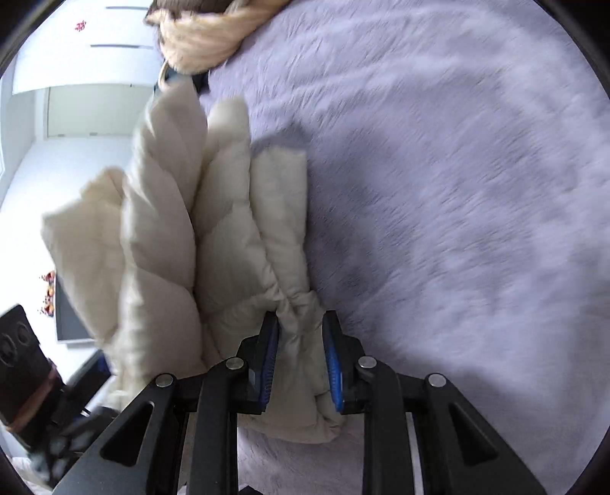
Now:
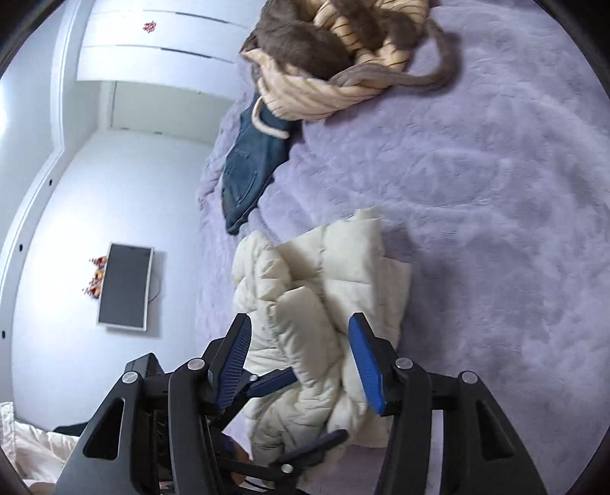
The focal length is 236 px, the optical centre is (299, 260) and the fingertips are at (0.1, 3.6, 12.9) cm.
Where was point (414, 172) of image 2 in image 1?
[306, 56]
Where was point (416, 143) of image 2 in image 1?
[310, 33]
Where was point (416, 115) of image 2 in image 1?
[308, 13]
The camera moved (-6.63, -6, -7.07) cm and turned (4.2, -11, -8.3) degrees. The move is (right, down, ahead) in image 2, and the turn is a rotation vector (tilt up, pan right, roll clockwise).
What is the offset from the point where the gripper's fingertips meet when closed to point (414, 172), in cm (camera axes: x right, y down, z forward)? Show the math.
Same point in image 1: (306, 56)
Lens distortion: too large to triangulate
Depth ~ 22.0 cm
Right of the camera ~ 12.3 cm
Down from the camera ~ -9.5 cm
From the fingertips = (right, down, depth) - fingertips = (12.3, -9.5, 22.0) - (0.1, 3.6, 12.9) = (12.2, -13.1, 9.1) cm
Between the fingers? no
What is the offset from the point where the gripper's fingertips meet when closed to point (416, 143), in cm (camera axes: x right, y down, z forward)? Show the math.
Same point in image 1: (310, 33)
Lens distortion: too large to triangulate
Depth ~ 21.6 cm
Right of the camera ~ 13.1 cm
Down from the camera ~ -13.1 cm
From the fingertips = (right, down, depth) - fingertips = (13.1, -13.1, 21.6) - (0.1, 3.6, 12.9) = (13.0, -16.7, 8.7) cm
Between the fingers? no
